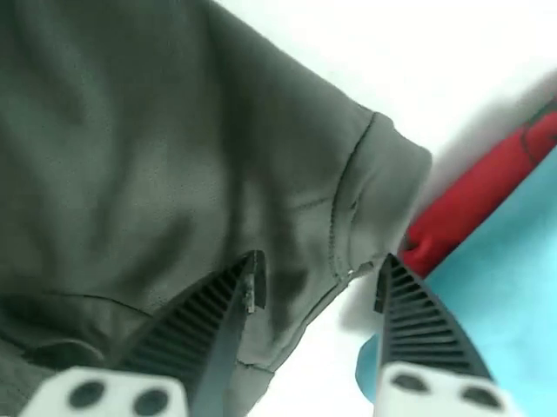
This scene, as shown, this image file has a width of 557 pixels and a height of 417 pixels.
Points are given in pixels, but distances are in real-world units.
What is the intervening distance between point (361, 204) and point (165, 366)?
0.304 feet

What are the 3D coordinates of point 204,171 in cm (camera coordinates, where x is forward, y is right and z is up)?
(15.2, -3.2, 1.5)

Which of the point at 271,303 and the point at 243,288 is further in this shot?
the point at 271,303

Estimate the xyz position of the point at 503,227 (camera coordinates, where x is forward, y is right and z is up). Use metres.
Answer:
(0.133, 0.073, -0.006)

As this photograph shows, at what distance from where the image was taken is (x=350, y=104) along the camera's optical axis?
0.467ft

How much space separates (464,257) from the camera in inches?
5.46

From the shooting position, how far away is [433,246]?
0.150 metres

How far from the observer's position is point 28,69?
138 mm

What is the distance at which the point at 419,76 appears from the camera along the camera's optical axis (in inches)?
5.90

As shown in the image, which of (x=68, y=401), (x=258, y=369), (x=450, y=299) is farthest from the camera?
(x=258, y=369)

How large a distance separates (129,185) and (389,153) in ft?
0.327

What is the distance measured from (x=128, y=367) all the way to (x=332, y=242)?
9.3 cm

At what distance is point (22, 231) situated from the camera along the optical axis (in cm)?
15.8

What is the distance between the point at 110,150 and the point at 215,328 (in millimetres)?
88

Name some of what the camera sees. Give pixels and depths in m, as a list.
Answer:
- cloth (157, 148): 0.149 m
- teal shirt (496, 287): 0.131 m

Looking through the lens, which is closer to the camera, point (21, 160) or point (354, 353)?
point (21, 160)

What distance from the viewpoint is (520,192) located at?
0.441 ft

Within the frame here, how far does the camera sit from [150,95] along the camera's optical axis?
14.5 centimetres
